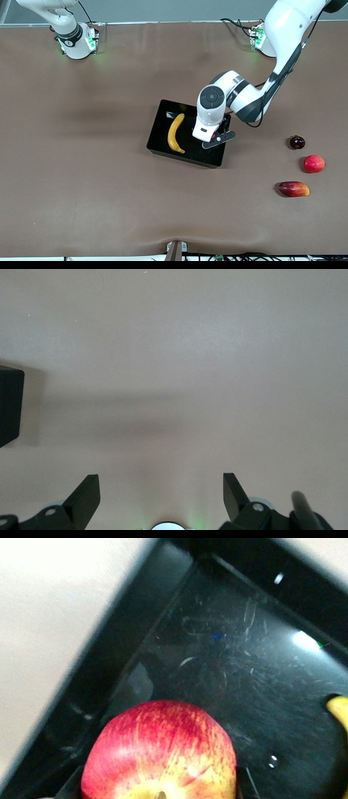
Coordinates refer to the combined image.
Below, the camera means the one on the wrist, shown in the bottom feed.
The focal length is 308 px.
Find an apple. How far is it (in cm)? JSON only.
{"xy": [158, 775], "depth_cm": 12.1}
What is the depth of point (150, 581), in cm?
18.9
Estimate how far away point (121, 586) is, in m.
0.158
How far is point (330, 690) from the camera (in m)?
0.250
